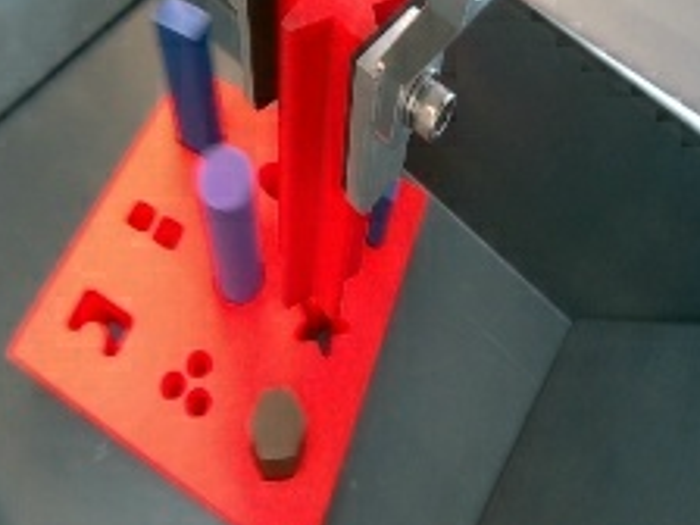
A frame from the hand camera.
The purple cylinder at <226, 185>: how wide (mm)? 27 millimeters.
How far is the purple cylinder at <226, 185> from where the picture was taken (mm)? 273 millimeters.
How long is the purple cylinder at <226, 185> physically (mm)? 98 millimeters.
